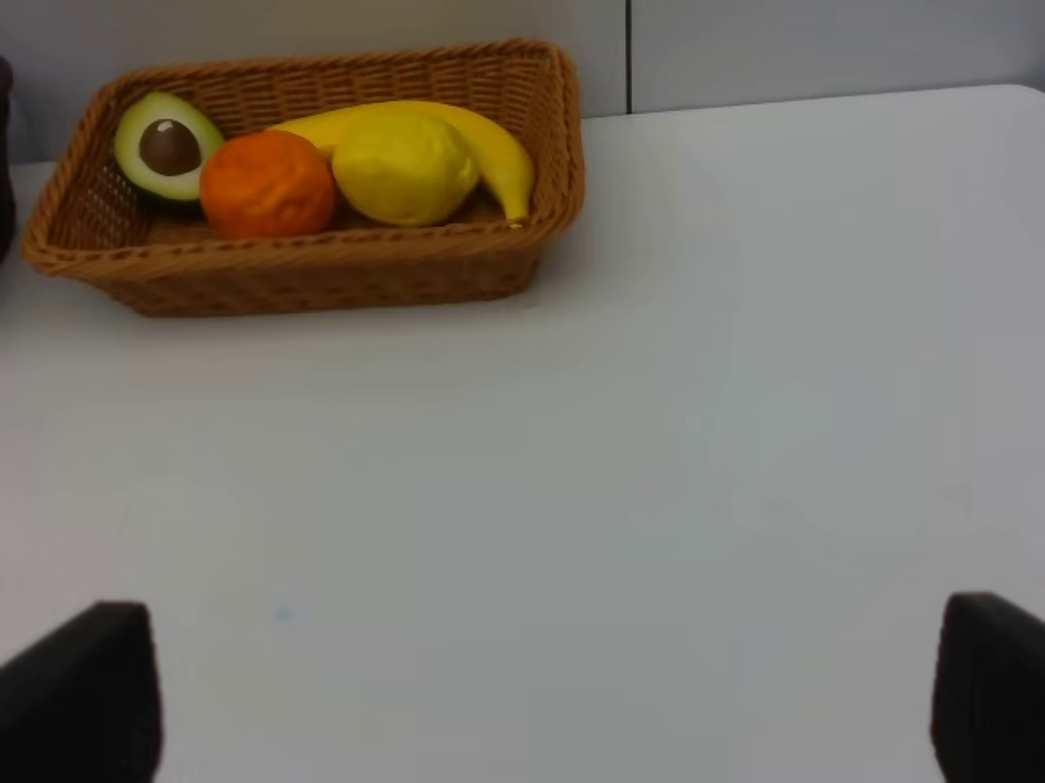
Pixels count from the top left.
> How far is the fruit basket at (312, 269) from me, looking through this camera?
Close to 50.6 centimeters.
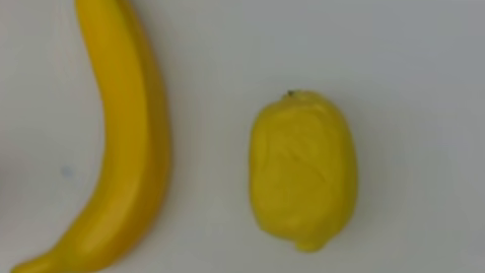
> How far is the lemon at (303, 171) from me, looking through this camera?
Close to 30.7 centimeters.
